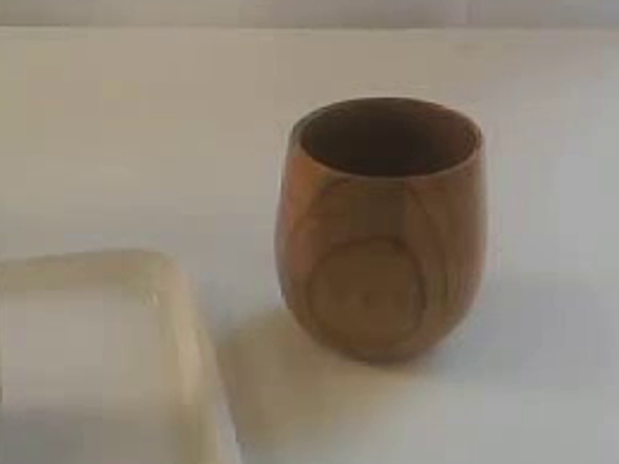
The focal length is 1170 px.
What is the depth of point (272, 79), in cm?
69.2
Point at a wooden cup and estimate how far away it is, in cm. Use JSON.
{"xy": [384, 196], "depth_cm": 40.4}
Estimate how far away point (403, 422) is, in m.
0.422
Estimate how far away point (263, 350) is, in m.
0.460
